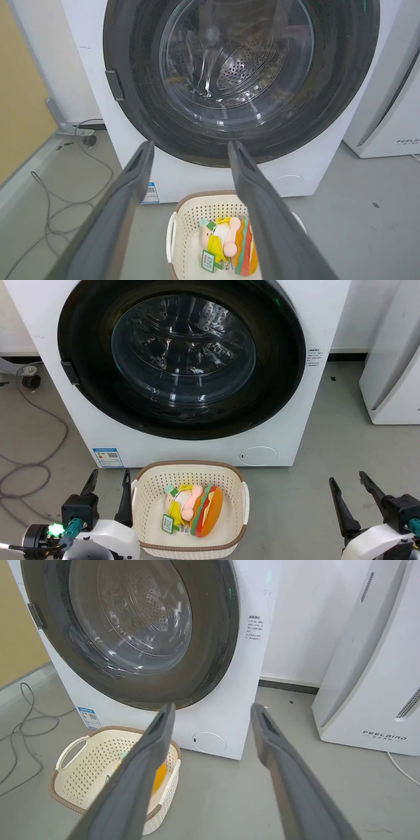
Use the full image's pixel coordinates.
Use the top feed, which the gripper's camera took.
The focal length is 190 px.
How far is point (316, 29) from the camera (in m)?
0.328
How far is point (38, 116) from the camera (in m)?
0.874
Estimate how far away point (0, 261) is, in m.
0.550
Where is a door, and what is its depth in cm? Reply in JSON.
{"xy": [134, 50], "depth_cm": 34.6}
